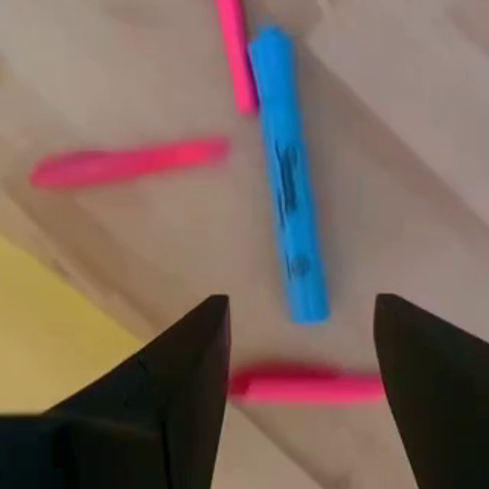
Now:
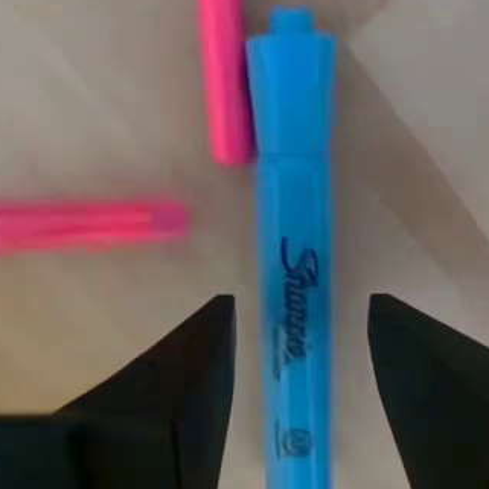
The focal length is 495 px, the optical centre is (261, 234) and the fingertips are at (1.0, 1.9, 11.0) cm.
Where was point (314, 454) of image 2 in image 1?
[313, 271]
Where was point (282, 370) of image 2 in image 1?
[285, 222]
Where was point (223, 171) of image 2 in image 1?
[244, 119]
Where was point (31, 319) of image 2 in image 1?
[142, 220]
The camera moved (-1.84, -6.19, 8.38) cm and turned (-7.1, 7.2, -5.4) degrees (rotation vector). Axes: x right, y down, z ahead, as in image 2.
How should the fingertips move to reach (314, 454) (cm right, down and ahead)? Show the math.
In image 1: (313, 271)
Lens distortion: small
With the camera's turn undone = (313, 271) rotated by (7.1, -7.2, 5.4) degrees = (250, 211)
Parallax in y = 211 - 454 = -243 px
Pixels from centre = 211 - 234 = -23 px
Depth = (focal length × move down - pixels from centre × move ahead) / parallax = (495 × (-6.19) - (-23) × 8.38) / (-243) = (-3064.05 - (-192.74)) / (-243) = -2871.31 / (-243) = 11.8 cm
Right of the camera = (x - centre x) × depth / focal length = (314 - 261) × 11.8 / 495 = 1.3 cm
Down from the camera = (y - centre y) × depth / focal length = (454 - 234) × 11.8 / 495 = 5.2 cm
Offset = (right, down, depth) - fingertips = (1.3, 5.2, 11.8) - (1.0, 1.9, 11.0) = (0.3, 3.3, 0.8) cm
If I closed now, would that point be between the fingertips? no
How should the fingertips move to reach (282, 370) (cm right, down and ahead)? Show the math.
In image 1: (285, 222)
Lens distortion: small
With the camera's turn undone = (285, 222) rotated by (7.1, -7.2, 5.4) degrees = (227, 159)
Parallax in y = 159 - 370 = -211 px
Pixels from centre = 159 - 234 = -75 px
Depth = (focal length × move down - pixels from centre × move ahead) / parallax = (495 × (-6.19) - (-75) × 8.38) / (-211) = (-3064.05 - (-628.5)) / (-211) = -2435.55 / (-211) = 11.5 cm
Right of the camera = (x - centre x) × depth / focal length = (282 - 261) × 11.5 / 495 = 0.5 cm
Down from the camera = (y - centre y) × depth / focal length = (370 - 234) × 11.5 / 495 = 3.2 cm
Offset = (right, down, depth) - fingertips = (0.5, 3.2, 11.5) - (1.0, 1.9, 11.0) = (-0.5, 1.3, 0.5) cm
If I closed now, would that point be between the fingertips? maybe
